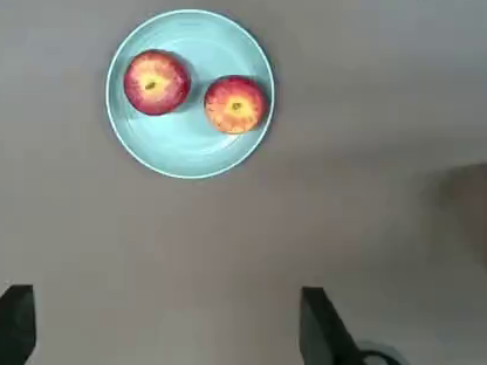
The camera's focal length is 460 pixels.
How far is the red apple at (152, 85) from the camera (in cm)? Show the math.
True size ≈ 7.0 cm
Edge pixels: (132, 105), (178, 60)
Apparent size = √((178 − 132)² + (105 − 60)²) = 64 px
Distance from the camera = focal length × true size ÷ apparent size = 460 × 7.0 ÷ 64 = 50.3 cm
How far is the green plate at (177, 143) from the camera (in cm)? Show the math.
True size ≈ 20.1 cm
Edge pixels: (190, 9), (190, 178)
Apparent size = 178 − 9 = 169 px
Distance from the camera = focal length × true size ÷ apparent size = 460 × 20.1 ÷ 169 = 54.7 cm
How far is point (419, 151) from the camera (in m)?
0.559
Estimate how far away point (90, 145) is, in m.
0.580
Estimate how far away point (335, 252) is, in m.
0.587
